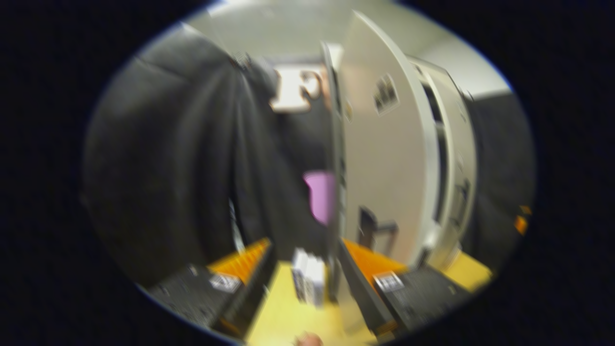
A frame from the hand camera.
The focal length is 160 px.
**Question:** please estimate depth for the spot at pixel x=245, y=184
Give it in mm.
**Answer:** 641 millimeters.

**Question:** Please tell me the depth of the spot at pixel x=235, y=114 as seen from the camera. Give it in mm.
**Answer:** 592 millimeters.

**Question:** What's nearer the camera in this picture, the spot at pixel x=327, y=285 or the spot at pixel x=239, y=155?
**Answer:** The spot at pixel x=327, y=285.

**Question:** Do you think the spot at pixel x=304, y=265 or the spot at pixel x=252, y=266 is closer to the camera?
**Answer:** The spot at pixel x=252, y=266.

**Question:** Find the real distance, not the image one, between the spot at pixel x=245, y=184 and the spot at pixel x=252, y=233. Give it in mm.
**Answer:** 275 millimeters.

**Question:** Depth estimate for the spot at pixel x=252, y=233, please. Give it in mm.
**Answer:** 664 millimeters.

